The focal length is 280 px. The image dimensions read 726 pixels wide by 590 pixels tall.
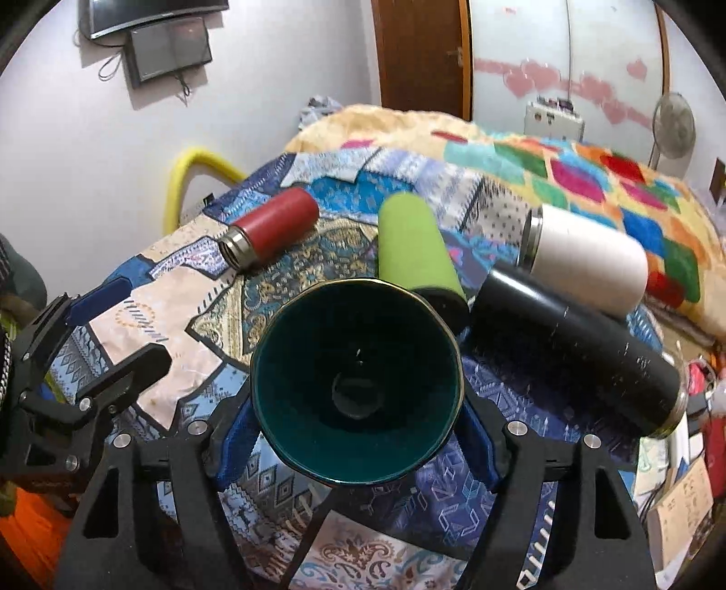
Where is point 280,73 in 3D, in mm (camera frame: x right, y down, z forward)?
(-491, -1364, 1271)

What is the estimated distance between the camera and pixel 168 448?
0.058 meters

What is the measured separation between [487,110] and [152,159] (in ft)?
6.684

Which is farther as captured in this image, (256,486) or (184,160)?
(184,160)

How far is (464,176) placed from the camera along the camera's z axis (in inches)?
18.75

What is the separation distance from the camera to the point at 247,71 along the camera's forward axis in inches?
42.11

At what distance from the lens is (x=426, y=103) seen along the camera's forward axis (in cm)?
216.6

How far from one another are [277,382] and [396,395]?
60 millimetres

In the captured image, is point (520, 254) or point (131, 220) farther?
point (131, 220)

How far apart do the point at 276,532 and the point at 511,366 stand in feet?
0.681

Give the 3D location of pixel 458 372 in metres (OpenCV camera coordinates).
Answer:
(0.032, 0.026, 0.089)

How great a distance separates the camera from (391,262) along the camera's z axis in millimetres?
214

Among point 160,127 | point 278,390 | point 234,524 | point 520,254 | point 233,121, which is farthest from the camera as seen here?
point 233,121

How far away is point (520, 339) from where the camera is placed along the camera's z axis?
0.169 m

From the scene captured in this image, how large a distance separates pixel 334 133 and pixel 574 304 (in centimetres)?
74.9

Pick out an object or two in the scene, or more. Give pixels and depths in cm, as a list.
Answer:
- red flask (271, 231): 29.6 cm
- bed (281, 490): 14.0 cm
- black flask (577, 355): 14.1 cm
- white flask (586, 259): 18.5 cm
- green flask (418, 253): 20.4 cm
- dark teal cup (356, 387): 13.8 cm

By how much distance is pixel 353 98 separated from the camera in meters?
2.050

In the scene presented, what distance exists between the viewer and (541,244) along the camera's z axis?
20.4 cm
